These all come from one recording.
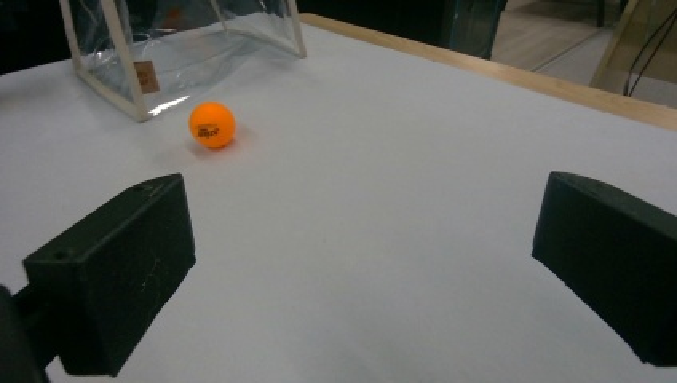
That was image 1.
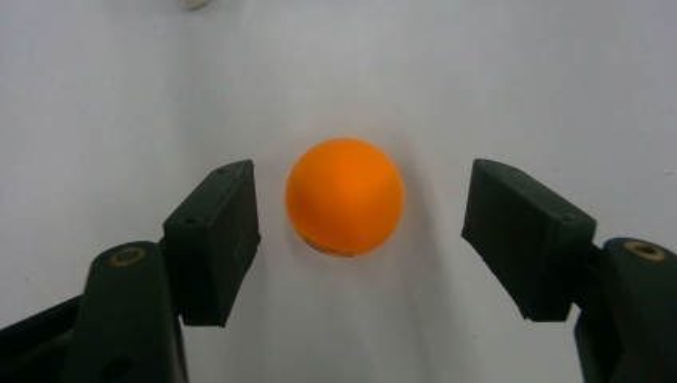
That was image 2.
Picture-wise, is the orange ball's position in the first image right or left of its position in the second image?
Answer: left
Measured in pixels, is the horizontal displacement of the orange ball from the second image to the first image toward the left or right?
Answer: left
